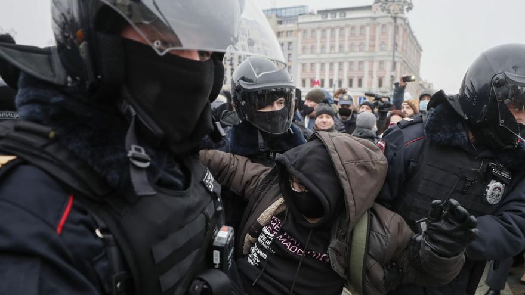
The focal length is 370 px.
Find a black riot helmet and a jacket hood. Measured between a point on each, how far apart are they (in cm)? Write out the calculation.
Black riot helmet: pixel (263, 95), depth ≈ 154.0 cm
Jacket hood: pixel (342, 167), depth ≈ 113.1 cm
Offset across the image ≈ 36.6 cm
Depth offset = 154.0 - 113.1 = 40.9 cm
Distance = sqrt(offset across the image^2 + depth offset^2) = sqrt(36.6^2 + 40.9^2) = 54.9 cm
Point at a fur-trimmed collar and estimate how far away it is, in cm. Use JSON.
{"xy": [85, 128], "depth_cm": 66.1}
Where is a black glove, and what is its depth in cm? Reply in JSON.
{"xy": [449, 228], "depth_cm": 99.8}
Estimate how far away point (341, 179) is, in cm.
111.5
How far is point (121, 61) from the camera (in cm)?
69.3
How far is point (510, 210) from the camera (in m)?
1.193
